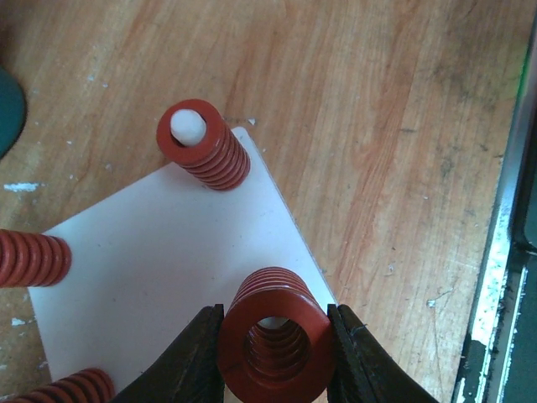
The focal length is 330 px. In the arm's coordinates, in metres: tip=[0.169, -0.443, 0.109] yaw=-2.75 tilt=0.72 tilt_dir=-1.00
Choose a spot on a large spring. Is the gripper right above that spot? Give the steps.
Large spring: at (34, 259)
Going straight down, the gripper lands at: (276, 320)
Offset right in the picture ≈ -0.134 m
Offset up in the picture ≈ 0.024 m
Picture right, in the arm's axes = (cos(yaw), sin(yaw)) = (cos(-2.75), sin(-2.75)) = (-0.924, -0.382)
Picture up, in the arm's axes = (-sin(yaw), cos(yaw)) = (0.382, -0.924)
Move = offset right * picture right + offset up * picture up = -0.134 * (-0.924, -0.382) + 0.024 * (0.382, -0.924) = (0.133, 0.029) m
New position = tip + move = (0.169, -0.443) + (0.133, 0.029) = (0.302, -0.414) m
Length of the move = sqrt(0.133^2 + 0.029^2) = 0.136 m
Lined up (within 0.02 m)? 0.136 >= 0.02, so no
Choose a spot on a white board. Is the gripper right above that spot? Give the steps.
White board: at (166, 248)
Going straight down, the gripper lands at: (276, 320)
Offset right in the picture ≈ -0.074 m
Offset up in the picture ≈ 0.033 m
Picture right, in the arm's axes = (cos(yaw), sin(yaw)) = (cos(-2.75), sin(-2.75)) = (-0.924, -0.382)
Picture up, in the arm's axes = (-sin(yaw), cos(yaw)) = (0.382, -0.924)
Move = offset right * picture right + offset up * picture up = -0.074 * (-0.924, -0.382) + 0.033 * (0.382, -0.924) = (0.081, -0.002) m
New position = tip + move = (0.169, -0.443) + (0.081, -0.002) = (0.250, -0.445) m
Length of the move = sqrt(0.081^2 + (-0.002)^2) = 0.081 m
Lined up (within 0.02 m)? 0.081 >= 0.02, so no
